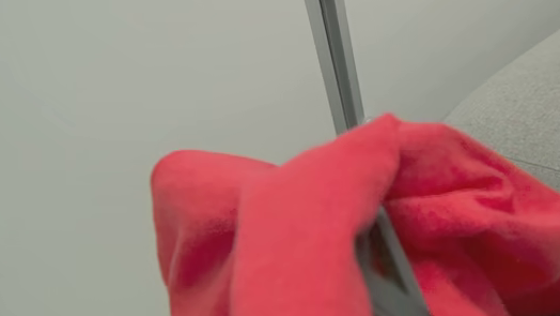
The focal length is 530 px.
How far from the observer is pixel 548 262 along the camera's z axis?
100mm

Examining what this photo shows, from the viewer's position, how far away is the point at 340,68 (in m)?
0.797

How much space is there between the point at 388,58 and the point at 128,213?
482 millimetres

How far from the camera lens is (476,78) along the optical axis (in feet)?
3.410

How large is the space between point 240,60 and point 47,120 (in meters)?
0.237

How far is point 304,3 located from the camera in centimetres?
72.2

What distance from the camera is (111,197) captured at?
0.605 metres

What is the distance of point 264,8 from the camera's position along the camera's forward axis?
0.682 meters

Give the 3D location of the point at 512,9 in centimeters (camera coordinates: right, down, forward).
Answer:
(49.4, -31.8, 106.9)

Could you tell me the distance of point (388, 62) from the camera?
862 millimetres

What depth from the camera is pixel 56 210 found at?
57.1 centimetres

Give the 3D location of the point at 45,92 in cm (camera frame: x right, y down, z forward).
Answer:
(-22.7, -6.3, 54.3)

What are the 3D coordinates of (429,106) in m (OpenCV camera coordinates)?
(0.279, -0.096, 0.957)

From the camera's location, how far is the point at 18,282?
56.1cm
